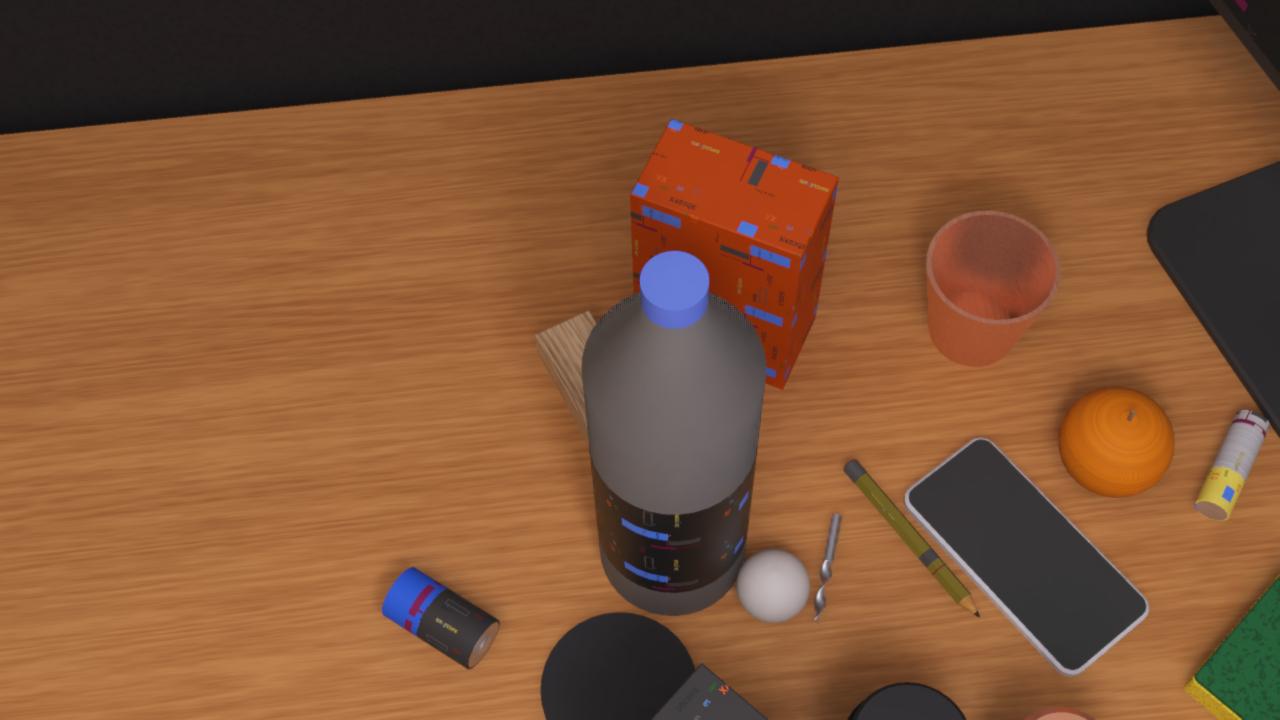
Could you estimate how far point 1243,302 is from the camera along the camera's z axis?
102.1cm

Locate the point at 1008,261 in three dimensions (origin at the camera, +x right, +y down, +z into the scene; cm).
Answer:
(23.3, -6.2, 100.2)

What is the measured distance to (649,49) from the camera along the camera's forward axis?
44.74 inches

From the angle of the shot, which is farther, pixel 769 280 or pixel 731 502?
pixel 769 280

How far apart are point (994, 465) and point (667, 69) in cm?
37.2

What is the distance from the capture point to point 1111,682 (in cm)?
91.5

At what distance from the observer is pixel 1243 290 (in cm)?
102.6

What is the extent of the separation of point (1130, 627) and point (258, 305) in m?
0.582

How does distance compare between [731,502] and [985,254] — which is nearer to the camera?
[731,502]

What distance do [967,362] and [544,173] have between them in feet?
1.029

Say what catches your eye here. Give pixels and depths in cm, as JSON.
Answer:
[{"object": "cup", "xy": [987, 285], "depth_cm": 102.7}, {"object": "battery", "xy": [1232, 465], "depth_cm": 95.5}]

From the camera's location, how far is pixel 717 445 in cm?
74.0

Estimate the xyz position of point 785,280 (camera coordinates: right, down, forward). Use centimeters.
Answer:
(8.2, -4.5, 89.4)

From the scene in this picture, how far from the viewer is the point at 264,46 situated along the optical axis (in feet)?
3.570

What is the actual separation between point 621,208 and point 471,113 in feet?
0.437

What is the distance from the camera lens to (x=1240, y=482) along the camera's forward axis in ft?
3.128

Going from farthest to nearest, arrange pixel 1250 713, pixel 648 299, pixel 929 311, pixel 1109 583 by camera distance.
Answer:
pixel 929 311 → pixel 1109 583 → pixel 1250 713 → pixel 648 299

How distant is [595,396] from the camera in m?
0.741
